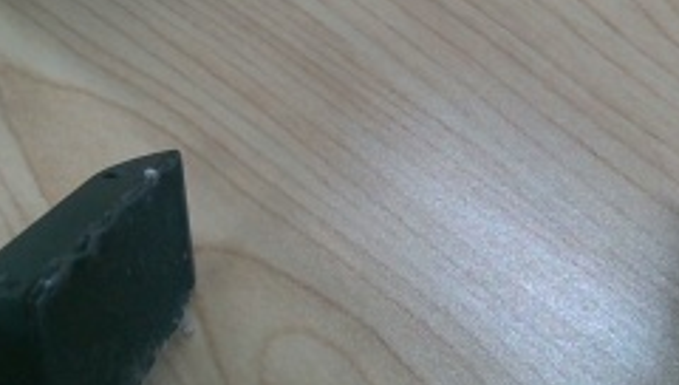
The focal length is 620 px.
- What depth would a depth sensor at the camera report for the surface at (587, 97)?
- 11.1 centimetres.
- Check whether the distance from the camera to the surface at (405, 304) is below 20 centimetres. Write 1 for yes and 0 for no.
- 1
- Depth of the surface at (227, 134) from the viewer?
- 11.6 centimetres.
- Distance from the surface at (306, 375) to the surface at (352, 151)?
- 3.9 centimetres.
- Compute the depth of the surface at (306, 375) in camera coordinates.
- 9.8 centimetres.
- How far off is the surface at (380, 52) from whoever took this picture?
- 12.0 centimetres.
